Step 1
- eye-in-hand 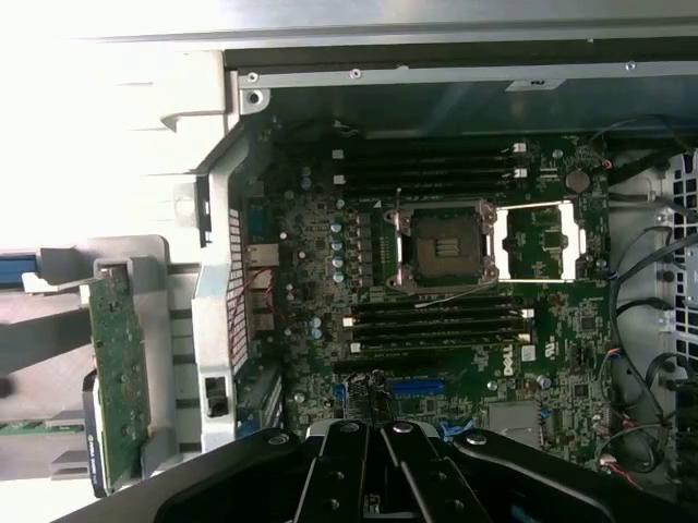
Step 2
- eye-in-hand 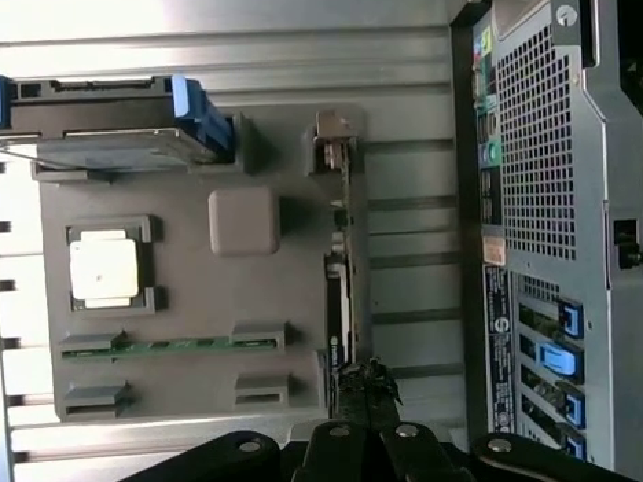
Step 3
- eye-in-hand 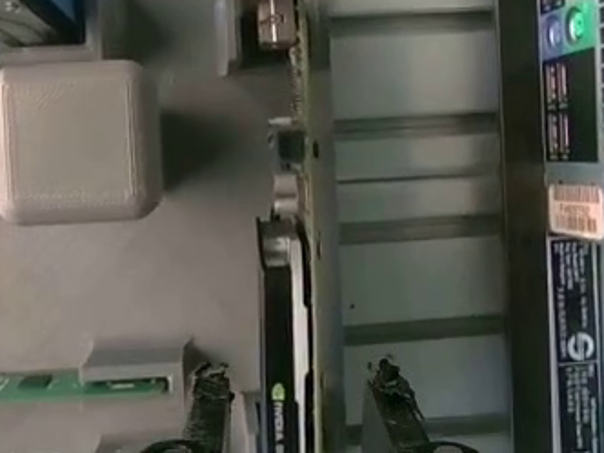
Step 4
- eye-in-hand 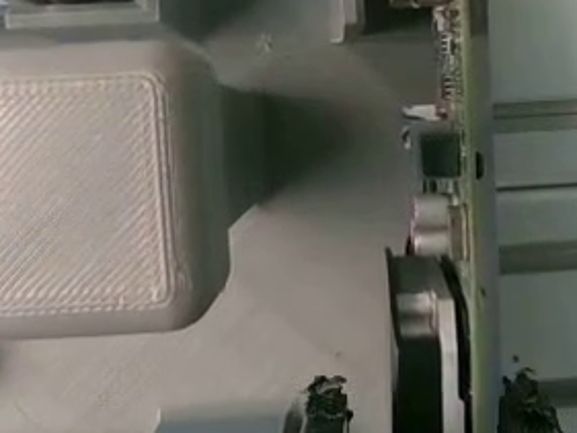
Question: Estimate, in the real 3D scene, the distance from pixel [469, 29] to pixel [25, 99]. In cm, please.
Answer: 8.0 cm.

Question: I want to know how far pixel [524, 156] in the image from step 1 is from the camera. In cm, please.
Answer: 34.9 cm.

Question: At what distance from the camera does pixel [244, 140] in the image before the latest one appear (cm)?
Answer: 26.8 cm.

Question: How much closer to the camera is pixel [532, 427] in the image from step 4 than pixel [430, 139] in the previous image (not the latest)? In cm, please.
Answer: 14.8 cm.

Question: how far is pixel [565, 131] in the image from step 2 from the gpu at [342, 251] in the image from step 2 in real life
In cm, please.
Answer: 13.2 cm.

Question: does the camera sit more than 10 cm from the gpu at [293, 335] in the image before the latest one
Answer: Yep.

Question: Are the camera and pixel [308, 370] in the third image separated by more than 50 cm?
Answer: Nope.

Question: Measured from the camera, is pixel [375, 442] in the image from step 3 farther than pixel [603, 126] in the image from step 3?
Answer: Nope.

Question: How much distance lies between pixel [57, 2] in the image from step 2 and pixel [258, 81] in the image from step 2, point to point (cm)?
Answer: 14.6 cm.

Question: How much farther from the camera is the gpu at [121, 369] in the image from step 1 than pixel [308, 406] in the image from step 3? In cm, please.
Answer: 11.6 cm.

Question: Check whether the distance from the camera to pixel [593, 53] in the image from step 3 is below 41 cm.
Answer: Yep.

